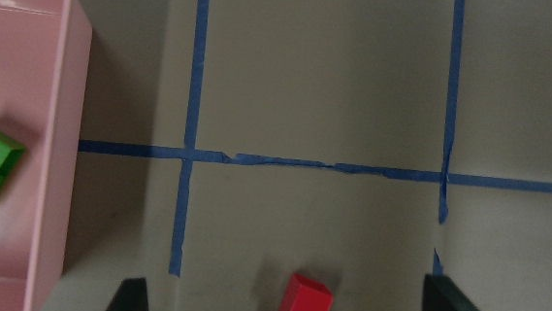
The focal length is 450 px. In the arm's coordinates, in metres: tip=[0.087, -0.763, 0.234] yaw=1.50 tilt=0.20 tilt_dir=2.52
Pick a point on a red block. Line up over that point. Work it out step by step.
Red block: at (307, 303)
Going straight down, the gripper lands at: (235, 211)
Error right in the image ~ 0.055 m
Error up in the image ~ -0.072 m
Image right, in the arm's axes = (cos(yaw), sin(yaw)) = (cos(1.50), sin(1.50)) = (0.071, 0.997)
Image up, in the arm's axes = (-sin(yaw), cos(yaw)) = (-0.997, 0.071)
Move = error right * image right + error up * image up = 0.055 * (0.071, 0.997) + (-0.072) * (-0.997, 0.071) = (0.076, 0.050) m
Target = tip + move = (0.087, -0.763) + (0.076, 0.050) = (0.163, -0.713) m
Length of the move = sqrt(0.076**2 + 0.050**2) = 0.091 m
Lined up already (within 0.02 m)? 0.091 >= 0.02, so no
